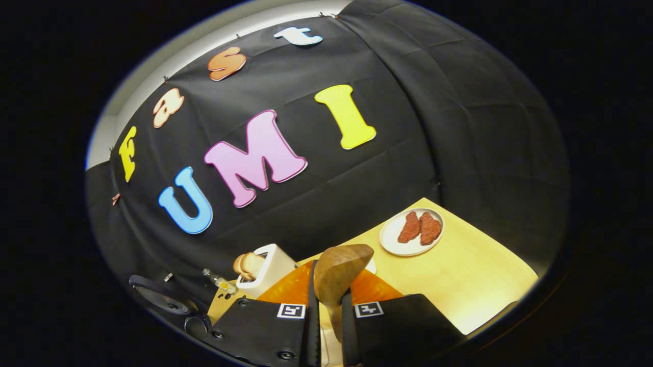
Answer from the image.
camera distance the small bottle @ <220, 280> minus the spoon @ <339, 272> (centimeters) ... 40.6
camera distance the point at <371, 101> minus the point at <458, 233> (centimeters) ... 29.7
camera distance the point at <387, 104> minus the point at <443, 256> (centimeters) ... 33.7
camera distance the point at <208, 124> minus the point at <425, 262> (centimeters) ... 17.0
depth reading for the point at <245, 248> (centimeters) ... 63.0
Euclidean the spoon @ <339, 272>–the point at <387, 104> (centimeters) ... 80.4
